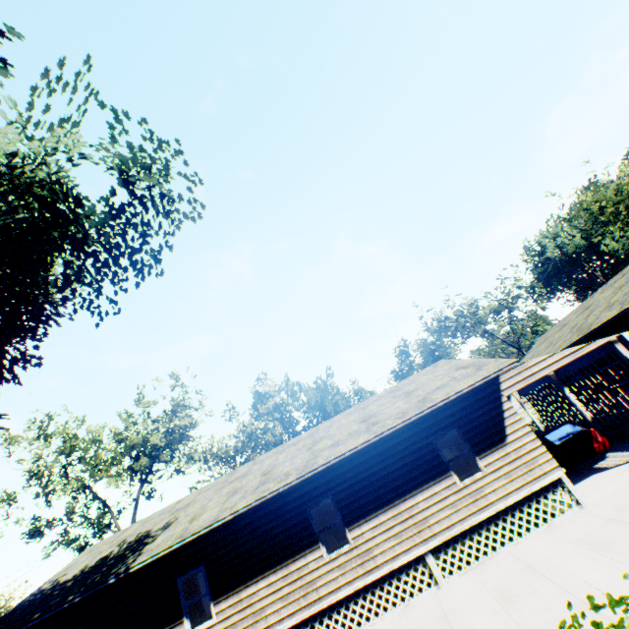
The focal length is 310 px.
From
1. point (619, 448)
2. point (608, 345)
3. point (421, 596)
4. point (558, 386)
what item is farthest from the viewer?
point (558, 386)

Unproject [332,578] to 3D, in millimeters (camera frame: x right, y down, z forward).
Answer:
(580, 8417, 10031)

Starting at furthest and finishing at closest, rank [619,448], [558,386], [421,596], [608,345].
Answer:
1. [558,386]
2. [619,448]
3. [608,345]
4. [421,596]

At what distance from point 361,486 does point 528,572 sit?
16.0 feet

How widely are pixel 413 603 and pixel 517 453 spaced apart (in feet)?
18.6

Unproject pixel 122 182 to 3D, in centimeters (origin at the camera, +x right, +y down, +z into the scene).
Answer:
(-555, -382, 908)

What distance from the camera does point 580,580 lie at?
21.6 ft

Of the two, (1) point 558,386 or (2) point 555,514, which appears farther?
(1) point 558,386

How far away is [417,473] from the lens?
10.8 meters

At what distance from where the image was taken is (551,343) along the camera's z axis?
71.6 ft

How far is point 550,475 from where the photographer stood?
1012 cm

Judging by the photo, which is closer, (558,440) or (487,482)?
(487,482)

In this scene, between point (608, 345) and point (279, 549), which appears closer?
point (279, 549)

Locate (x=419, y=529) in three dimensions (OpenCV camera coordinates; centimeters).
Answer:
(338, 694, 1016)

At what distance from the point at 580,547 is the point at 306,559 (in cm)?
767

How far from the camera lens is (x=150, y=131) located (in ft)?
34.7

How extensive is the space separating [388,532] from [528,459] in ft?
17.1

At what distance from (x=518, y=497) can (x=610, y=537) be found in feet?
8.46

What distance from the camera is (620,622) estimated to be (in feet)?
7.08

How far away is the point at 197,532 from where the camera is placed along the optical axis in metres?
10.1

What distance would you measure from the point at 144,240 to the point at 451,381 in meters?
12.3

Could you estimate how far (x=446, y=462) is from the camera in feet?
35.6

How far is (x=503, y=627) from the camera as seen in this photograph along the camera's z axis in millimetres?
6426
